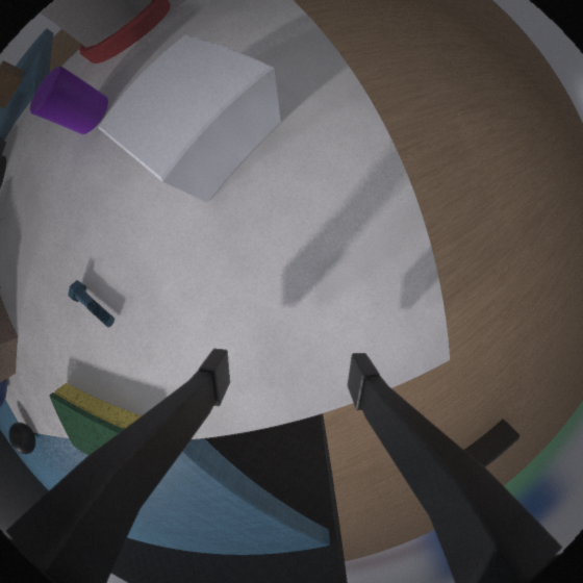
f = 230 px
[request] How far off is the sponge seen at [89, 417] from whoever took this picture?
A. 6 centimetres
B. 11 centimetres
[reply] B. 11 centimetres
[request] How far off is the block seen at [196, 115] from whoever took this picture?
A. 16 centimetres
B. 6 centimetres
C. 3 centimetres
D. 9 centimetres
[reply] B. 6 centimetres
[request] How far off is the bolt seen at [81, 296] from whoever took this picture?
A. 11 centimetres
B. 18 centimetres
[reply] A. 11 centimetres
[request] How far off is pixel [334, 57] from whoever took this picture?
A. 9 centimetres
B. 21 centimetres
C. 6 centimetres
D. 14 centimetres
[reply] A. 9 centimetres
[request] How far off is pixel [310, 422] from whoever took this picture?
A. 332 centimetres
B. 47 centimetres
C. 90 centimetres
D. 173 centimetres
[reply] B. 47 centimetres
[request] How far off is pixel [263, 471] from whoever took this picture?
A. 19 centimetres
B. 38 centimetres
[reply] B. 38 centimetres
[request] Say whether pixel [81, 179] sits closer to the lens than pixel [434, 227] does.
A. No
B. Yes
[reply] B. Yes
[request] Is pixel [382, 308] in front of pixel [344, 509], as seen from the camera?
A. No
B. Yes
[reply] B. Yes
